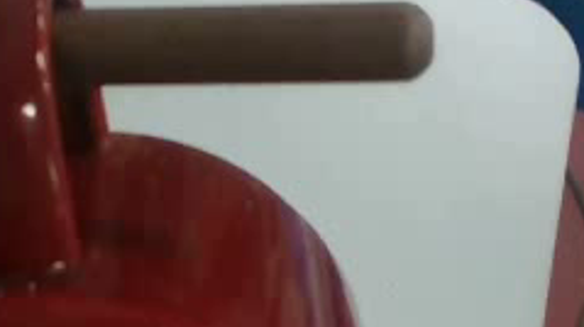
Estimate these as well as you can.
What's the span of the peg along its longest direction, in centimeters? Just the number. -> 4.5
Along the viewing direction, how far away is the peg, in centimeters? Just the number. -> 17.5
